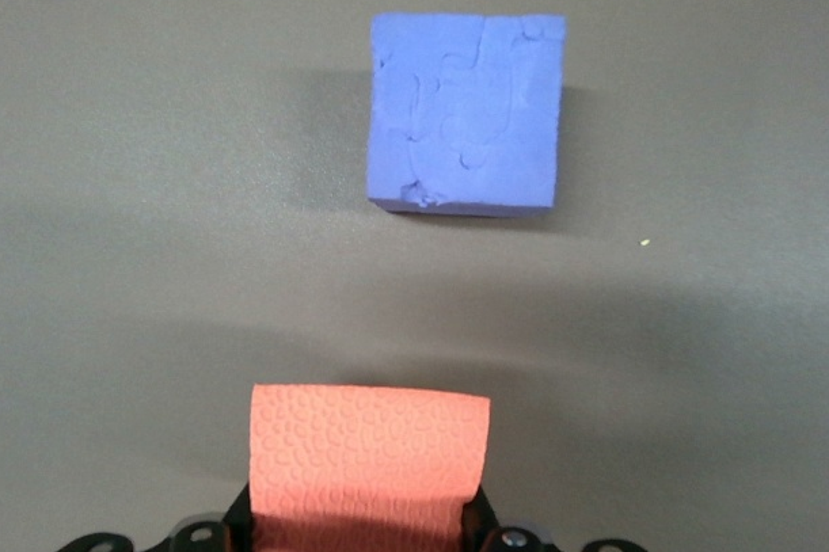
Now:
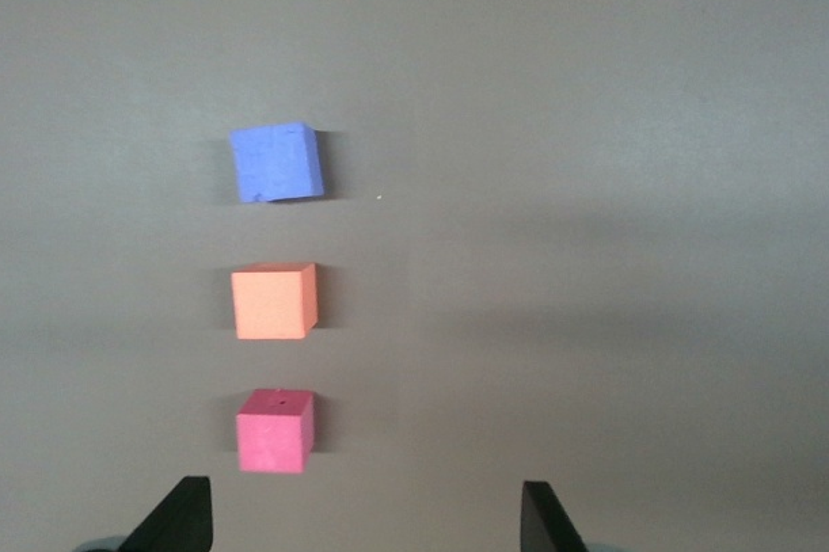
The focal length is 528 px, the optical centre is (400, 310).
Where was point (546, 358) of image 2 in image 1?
out of view
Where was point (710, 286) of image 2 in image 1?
out of view
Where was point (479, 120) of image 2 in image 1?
out of view
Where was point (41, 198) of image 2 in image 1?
out of view
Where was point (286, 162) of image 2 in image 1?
[503, 112]
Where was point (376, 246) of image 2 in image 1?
[614, 344]
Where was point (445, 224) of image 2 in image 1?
[778, 322]
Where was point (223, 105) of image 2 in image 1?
[347, 0]
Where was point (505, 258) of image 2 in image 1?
out of view
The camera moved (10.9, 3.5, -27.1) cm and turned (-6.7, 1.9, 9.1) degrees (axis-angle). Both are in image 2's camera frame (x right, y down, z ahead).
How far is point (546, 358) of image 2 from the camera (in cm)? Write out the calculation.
Match in image 1: out of view, so can't triangulate
Depth ≈ 52.7 cm
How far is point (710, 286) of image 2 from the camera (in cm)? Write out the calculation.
Match in image 1: out of view, so can't triangulate
Depth ≈ 50.6 cm
